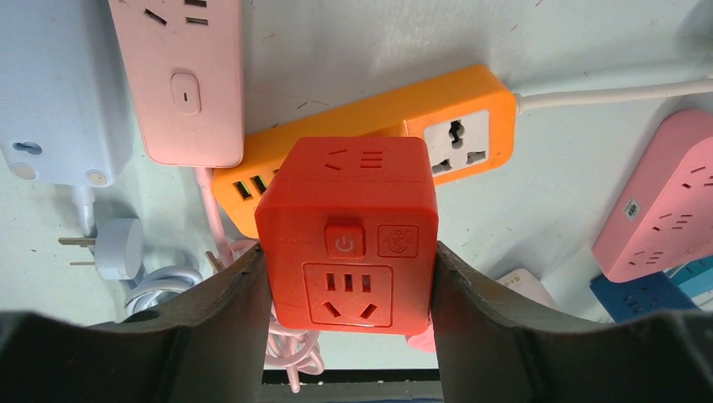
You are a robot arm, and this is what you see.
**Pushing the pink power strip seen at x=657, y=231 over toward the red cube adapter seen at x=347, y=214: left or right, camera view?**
left

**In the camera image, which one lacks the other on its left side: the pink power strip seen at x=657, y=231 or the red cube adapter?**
the red cube adapter

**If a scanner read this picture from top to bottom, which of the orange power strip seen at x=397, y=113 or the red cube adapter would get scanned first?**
the orange power strip

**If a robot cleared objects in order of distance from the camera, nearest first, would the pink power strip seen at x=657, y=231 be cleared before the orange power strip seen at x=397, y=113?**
no

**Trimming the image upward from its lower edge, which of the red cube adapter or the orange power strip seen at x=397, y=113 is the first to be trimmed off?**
the red cube adapter

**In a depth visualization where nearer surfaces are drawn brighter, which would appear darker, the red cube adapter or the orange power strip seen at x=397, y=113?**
the orange power strip

